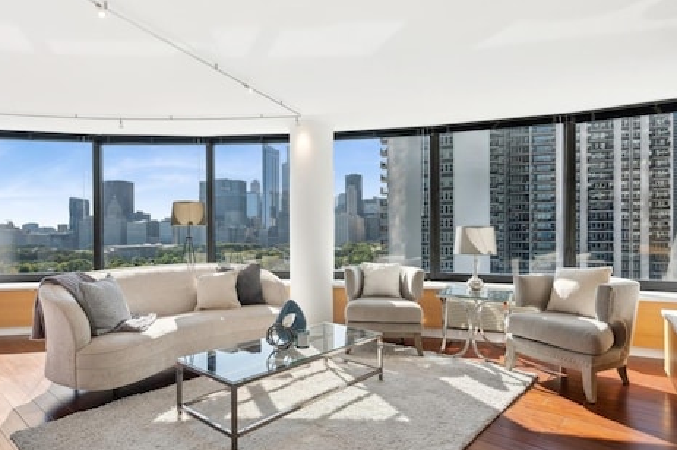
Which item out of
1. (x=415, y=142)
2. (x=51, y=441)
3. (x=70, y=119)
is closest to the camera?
(x=51, y=441)

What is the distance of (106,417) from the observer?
2.86 m

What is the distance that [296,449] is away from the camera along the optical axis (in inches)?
98.4

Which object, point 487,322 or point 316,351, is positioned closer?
point 316,351

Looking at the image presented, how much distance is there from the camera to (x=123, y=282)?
12.9 ft

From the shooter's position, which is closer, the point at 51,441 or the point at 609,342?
the point at 51,441

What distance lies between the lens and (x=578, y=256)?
16.9 ft

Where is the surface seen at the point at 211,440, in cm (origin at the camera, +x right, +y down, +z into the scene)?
(-74, 126, 258)

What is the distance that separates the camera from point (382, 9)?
8.74 ft

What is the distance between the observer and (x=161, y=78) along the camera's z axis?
3.72 meters

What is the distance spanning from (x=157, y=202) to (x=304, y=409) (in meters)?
3.99

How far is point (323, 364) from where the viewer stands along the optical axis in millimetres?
3998

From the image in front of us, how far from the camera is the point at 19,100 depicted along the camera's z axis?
4204 mm

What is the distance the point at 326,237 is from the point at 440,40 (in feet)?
8.91

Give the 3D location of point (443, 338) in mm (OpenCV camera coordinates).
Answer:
(1050, 1145, 4614)

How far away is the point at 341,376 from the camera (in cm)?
368

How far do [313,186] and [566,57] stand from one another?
2786mm

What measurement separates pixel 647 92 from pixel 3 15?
16.5 ft

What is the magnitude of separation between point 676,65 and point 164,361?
4476 mm

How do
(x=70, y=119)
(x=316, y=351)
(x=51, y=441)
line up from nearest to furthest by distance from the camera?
(x=51, y=441)
(x=316, y=351)
(x=70, y=119)

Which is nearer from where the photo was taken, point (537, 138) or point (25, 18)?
point (25, 18)

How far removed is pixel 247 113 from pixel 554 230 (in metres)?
3.65

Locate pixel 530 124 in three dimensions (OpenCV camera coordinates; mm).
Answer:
(2164, -1133, 5331)
